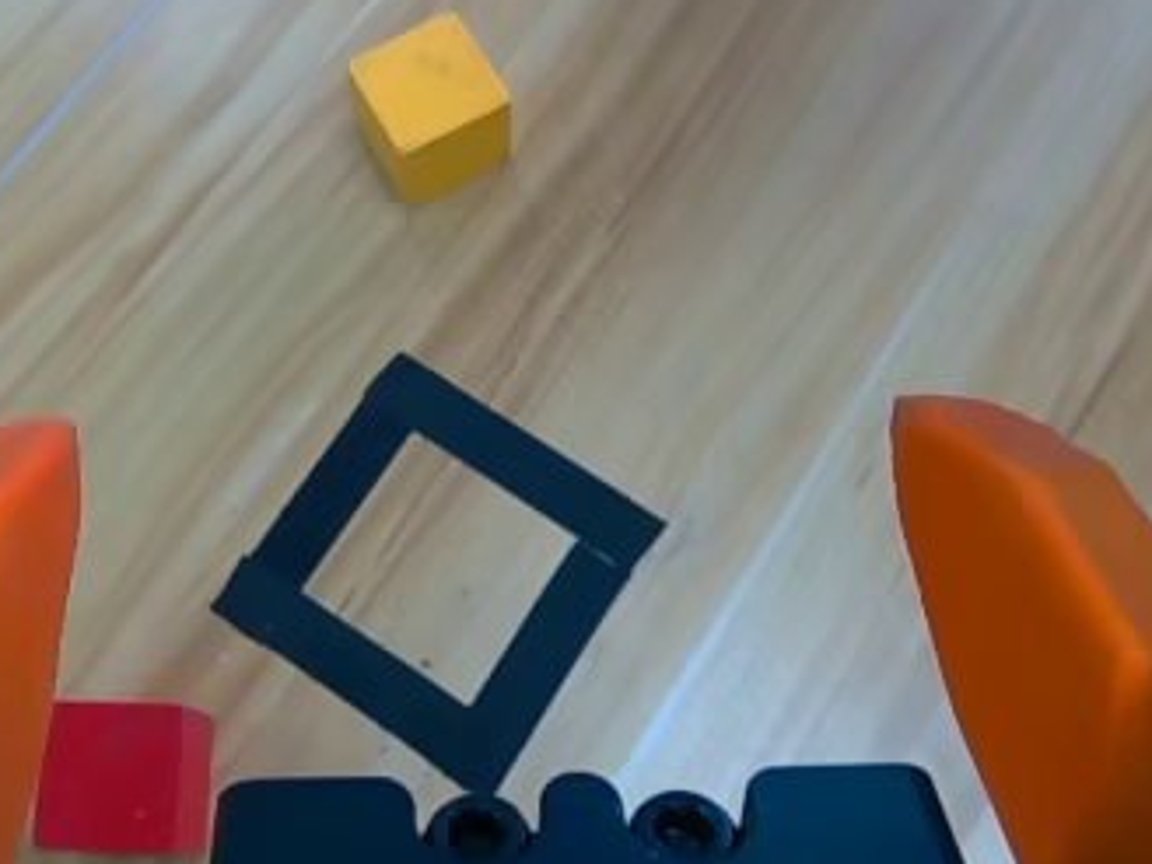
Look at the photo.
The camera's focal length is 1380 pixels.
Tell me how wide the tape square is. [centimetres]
10.1 cm
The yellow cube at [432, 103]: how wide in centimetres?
4.7 cm
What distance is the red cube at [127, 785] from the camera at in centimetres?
37.2 cm
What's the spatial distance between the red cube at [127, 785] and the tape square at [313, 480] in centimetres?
11.2 cm
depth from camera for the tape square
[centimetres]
43.9 cm
